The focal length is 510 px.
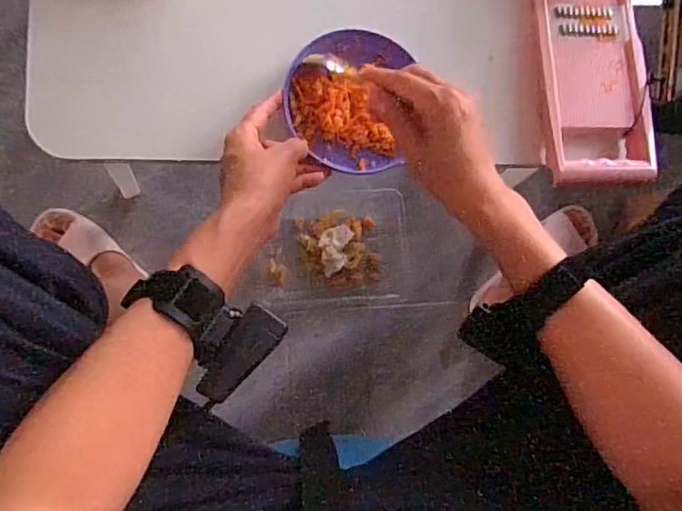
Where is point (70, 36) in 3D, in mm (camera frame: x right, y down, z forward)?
(-243, -196, 458)

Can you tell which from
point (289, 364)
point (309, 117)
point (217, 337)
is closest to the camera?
point (217, 337)

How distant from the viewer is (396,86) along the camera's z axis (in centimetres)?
38.0

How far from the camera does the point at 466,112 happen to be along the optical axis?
0.36 meters

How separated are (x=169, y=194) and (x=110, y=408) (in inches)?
19.82

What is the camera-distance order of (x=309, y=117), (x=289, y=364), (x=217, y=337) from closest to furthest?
(x=217, y=337) < (x=309, y=117) < (x=289, y=364)

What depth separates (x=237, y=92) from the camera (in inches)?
20.72

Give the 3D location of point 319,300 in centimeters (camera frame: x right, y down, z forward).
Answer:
(-3.2, 6.6, 75.3)

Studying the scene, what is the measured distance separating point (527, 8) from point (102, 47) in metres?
0.41

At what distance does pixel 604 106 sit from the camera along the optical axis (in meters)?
0.51

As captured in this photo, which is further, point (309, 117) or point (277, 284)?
point (277, 284)

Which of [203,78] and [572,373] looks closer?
[572,373]

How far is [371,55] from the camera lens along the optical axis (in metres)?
0.49

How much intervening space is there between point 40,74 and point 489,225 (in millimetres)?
404

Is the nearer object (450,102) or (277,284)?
(450,102)

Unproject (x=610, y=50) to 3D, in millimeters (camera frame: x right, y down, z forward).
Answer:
(270, -205, 517)

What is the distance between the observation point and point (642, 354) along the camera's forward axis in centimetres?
32.4

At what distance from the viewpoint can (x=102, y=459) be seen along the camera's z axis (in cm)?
27.1

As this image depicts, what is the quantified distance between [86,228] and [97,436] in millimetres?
487

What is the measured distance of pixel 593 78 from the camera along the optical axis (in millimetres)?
511

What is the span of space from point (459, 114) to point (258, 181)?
15.0 cm

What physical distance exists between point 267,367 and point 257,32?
435 mm

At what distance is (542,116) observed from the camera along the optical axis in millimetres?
507
